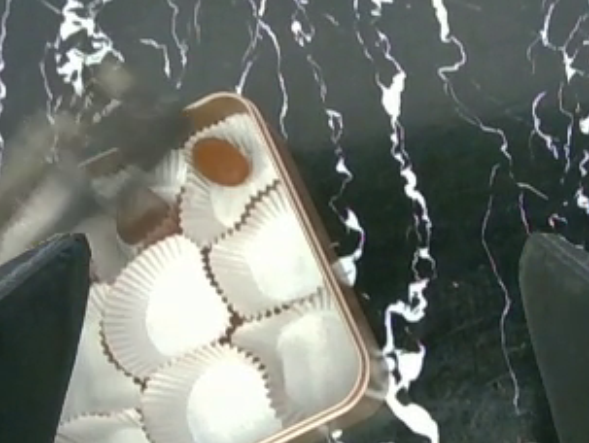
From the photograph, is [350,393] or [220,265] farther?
[220,265]

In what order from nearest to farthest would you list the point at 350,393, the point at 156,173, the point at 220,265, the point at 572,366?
the point at 572,366, the point at 350,393, the point at 220,265, the point at 156,173

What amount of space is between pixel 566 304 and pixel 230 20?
0.417m

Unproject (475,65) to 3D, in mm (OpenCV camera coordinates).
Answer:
(106, -92, 440)

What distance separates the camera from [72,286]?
0.144 meters

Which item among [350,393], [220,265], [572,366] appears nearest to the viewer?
[572,366]

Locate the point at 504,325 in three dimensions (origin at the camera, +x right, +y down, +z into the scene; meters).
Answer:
(0.108, 0.053, 0.395)

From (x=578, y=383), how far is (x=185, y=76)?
1.366ft

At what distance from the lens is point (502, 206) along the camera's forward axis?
1.351ft

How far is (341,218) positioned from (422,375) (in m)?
0.098

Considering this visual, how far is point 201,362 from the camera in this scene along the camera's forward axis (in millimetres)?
407

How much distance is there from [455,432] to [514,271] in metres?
0.087

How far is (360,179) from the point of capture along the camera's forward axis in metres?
0.442

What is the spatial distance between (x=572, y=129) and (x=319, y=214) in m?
0.149

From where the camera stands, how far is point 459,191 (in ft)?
1.383

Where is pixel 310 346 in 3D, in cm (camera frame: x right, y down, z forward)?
(0.8, 6.3, 39.2)

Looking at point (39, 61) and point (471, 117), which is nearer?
point (471, 117)

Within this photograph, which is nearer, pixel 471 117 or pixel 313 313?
pixel 313 313

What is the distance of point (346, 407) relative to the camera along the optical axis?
355 millimetres

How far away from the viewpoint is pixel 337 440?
0.405 metres

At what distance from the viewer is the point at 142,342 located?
0.423 metres

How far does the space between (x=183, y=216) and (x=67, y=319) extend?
30.0 cm

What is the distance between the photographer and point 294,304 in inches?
15.78
